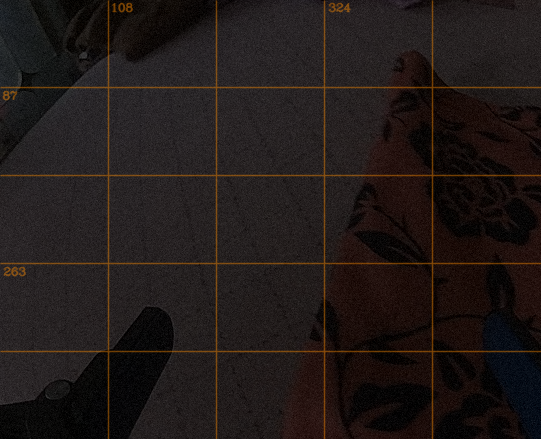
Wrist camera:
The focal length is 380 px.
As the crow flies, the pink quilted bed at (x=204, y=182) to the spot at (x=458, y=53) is 0.262 m.
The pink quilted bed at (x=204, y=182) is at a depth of 0.264 m.
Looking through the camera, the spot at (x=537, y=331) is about 0.118 m away.
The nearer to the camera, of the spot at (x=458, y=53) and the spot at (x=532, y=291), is the spot at (x=532, y=291).
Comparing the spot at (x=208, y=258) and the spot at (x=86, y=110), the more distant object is the spot at (x=86, y=110).
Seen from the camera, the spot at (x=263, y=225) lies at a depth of 0.223 m.
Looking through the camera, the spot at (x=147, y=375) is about 0.099 m away.
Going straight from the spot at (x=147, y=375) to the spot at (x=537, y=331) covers 0.144 m.
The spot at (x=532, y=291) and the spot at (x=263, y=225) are 0.151 m apart.
